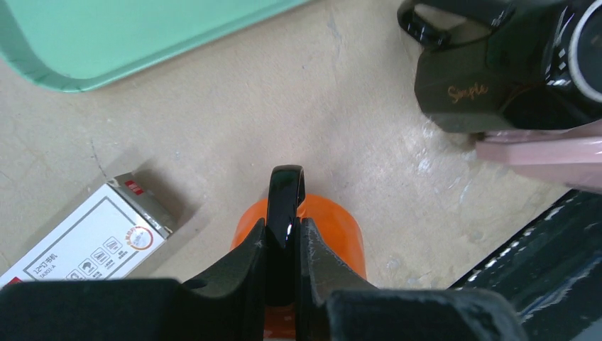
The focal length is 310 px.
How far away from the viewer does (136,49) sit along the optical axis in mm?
214

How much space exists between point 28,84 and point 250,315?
0.827 ft

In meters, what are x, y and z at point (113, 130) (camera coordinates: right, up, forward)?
(-0.143, 0.032, 0.225)

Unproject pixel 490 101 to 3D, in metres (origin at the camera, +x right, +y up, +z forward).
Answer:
(0.100, 0.039, 0.164)

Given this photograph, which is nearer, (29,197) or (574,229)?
(29,197)

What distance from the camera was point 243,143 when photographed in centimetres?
23.4

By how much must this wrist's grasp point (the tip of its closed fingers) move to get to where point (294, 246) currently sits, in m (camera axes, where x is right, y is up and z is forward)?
(0.003, -0.005, -0.023)

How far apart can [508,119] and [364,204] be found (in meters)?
0.120

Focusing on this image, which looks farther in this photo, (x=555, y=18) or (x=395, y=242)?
(x=395, y=242)

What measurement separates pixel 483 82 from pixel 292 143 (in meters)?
0.131

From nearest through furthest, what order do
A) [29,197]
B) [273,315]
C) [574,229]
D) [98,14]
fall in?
[273,315], [98,14], [29,197], [574,229]

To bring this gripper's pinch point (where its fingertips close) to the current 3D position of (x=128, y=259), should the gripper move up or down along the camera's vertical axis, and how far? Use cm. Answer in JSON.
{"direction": "down", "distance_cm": 3.4}

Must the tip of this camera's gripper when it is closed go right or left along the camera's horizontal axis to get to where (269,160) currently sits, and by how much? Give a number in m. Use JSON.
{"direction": "left", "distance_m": 0.020}

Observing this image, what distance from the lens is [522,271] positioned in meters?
0.267

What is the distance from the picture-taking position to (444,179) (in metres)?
0.251

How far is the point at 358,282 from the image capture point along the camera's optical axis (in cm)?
7.4

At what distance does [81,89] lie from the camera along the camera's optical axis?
0.201 m

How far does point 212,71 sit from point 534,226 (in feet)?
0.974

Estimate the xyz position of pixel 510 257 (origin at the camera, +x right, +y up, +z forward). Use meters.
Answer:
(0.180, -0.074, 0.264)

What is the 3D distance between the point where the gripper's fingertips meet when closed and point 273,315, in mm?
46

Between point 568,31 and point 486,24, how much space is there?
0.040 meters

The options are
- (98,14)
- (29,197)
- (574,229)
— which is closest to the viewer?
(98,14)

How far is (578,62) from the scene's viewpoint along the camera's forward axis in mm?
128

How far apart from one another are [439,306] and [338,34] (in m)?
0.226

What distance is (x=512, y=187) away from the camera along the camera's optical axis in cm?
25.7

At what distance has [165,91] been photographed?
22.3cm
